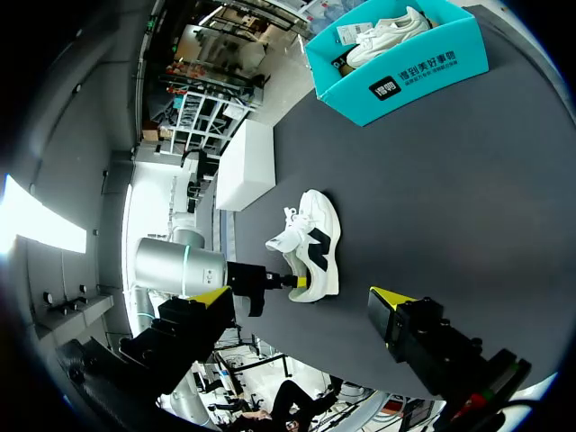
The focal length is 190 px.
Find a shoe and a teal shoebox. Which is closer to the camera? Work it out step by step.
Shoe: pixel (307, 243), depth ≈ 43.8 cm
Teal shoebox: pixel (400, 81), depth ≈ 26.1 cm
Comparison: 26.1 < 43.8
Closer: teal shoebox
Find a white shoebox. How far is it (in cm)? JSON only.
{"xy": [247, 175], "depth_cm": 64.8}
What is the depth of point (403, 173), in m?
0.346
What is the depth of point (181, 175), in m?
3.971
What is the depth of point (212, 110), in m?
3.289
